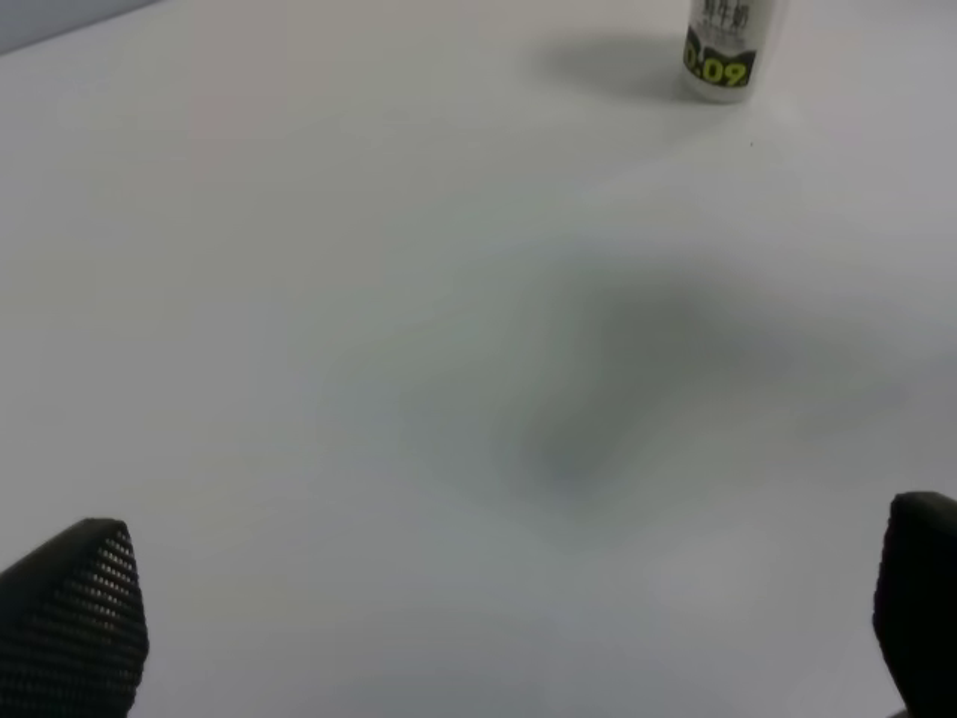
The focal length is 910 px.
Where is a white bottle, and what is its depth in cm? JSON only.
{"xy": [725, 45], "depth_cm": 53.5}
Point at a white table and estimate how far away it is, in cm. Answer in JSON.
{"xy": [376, 299], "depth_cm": 50.3}
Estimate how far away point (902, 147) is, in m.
0.548
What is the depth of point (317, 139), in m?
0.567
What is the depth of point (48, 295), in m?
0.511
